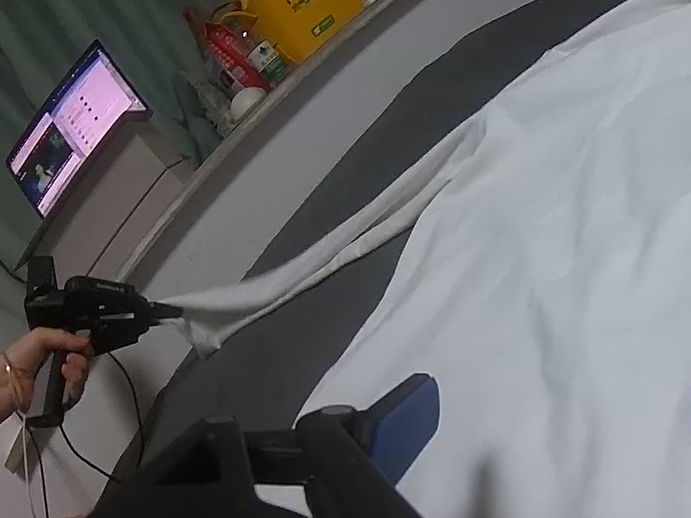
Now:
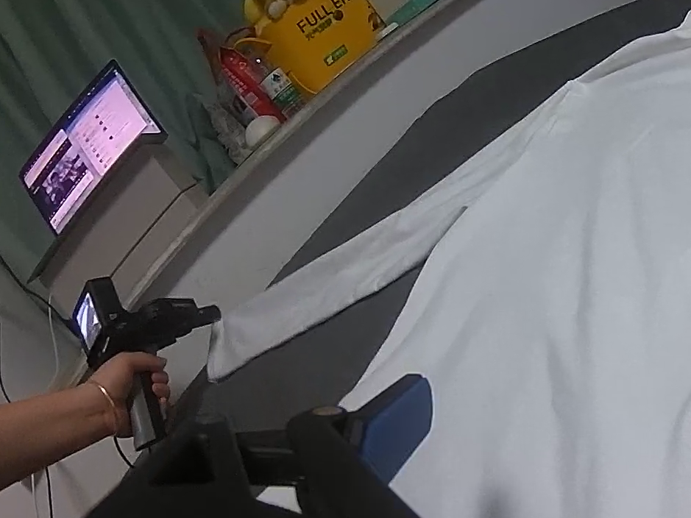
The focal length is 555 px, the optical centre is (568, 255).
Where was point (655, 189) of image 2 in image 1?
[654, 139]
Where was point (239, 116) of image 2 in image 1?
[226, 91]
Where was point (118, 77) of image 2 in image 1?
[102, 57]
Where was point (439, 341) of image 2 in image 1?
[425, 308]
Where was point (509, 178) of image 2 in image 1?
[499, 135]
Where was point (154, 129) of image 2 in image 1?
[139, 106]
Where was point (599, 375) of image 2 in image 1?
[598, 337]
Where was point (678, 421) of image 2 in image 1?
[688, 386]
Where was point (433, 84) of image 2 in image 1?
[421, 50]
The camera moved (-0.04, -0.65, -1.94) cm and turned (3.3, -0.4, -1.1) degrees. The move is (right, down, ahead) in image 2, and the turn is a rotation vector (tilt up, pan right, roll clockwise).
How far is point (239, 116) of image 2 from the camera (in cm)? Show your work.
Same point in image 1: (226, 91)
Lens distortion: too large to triangulate
Depth ≈ 113.7 cm
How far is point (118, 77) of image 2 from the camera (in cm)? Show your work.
Same point in image 1: (102, 57)
Lens distortion: too large to triangulate
Depth ≈ 68.1 cm
